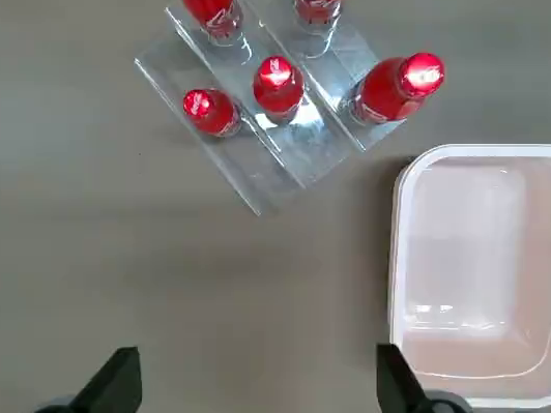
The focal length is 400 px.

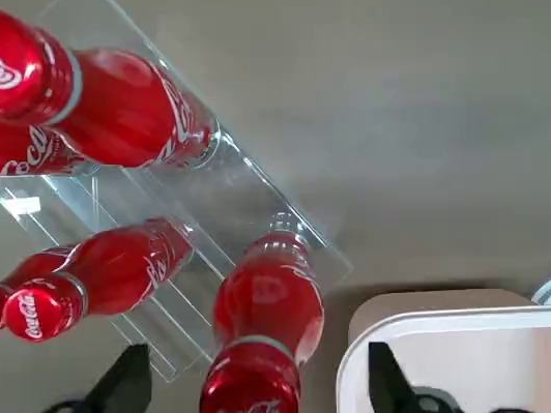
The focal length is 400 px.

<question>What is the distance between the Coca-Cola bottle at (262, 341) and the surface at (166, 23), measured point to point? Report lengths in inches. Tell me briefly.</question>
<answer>About 15.5 inches, straight-line.</answer>
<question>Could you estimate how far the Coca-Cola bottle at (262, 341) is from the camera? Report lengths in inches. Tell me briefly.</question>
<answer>4.9 inches or so.</answer>
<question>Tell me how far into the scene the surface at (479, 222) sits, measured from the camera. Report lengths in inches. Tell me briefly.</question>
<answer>Roughly 16.5 inches from the viewpoint.</answer>
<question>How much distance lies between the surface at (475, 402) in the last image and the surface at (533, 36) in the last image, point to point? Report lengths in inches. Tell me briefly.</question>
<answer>Best guess: 15.5 inches.</answer>
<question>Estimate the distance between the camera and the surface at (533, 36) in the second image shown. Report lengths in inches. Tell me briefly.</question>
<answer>15.6 inches, roughly.</answer>
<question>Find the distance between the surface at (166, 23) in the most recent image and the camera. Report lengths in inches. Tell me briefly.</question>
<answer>I'd say 16.5 inches.</answer>
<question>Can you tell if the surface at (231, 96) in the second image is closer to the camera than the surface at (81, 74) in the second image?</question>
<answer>no</answer>
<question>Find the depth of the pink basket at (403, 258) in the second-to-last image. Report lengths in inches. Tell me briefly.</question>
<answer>Around 18.8 inches.</answer>
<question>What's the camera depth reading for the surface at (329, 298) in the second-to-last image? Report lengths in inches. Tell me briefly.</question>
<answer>About 24.9 inches from the camera.</answer>
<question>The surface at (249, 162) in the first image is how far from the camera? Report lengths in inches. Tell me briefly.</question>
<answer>23.8 inches.</answer>
